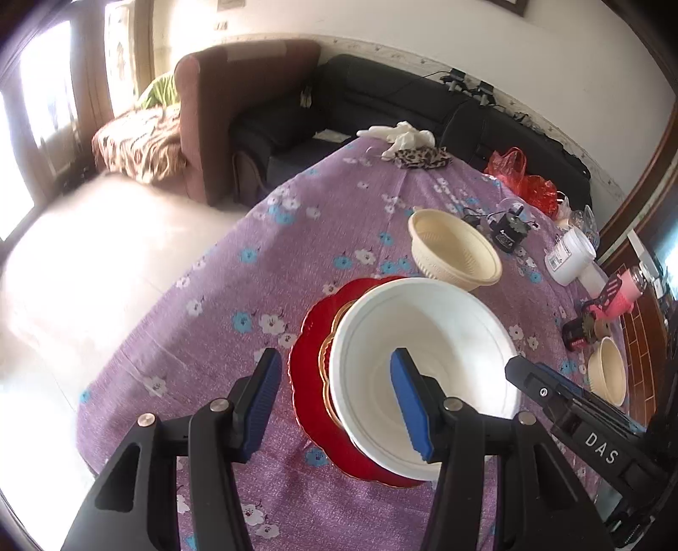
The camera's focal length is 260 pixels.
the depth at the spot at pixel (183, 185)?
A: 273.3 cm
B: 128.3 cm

B

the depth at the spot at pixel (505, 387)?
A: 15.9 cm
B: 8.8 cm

A

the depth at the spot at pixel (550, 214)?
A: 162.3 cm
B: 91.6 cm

B

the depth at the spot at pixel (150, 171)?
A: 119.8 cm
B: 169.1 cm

A

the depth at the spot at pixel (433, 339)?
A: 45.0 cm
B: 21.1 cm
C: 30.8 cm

B

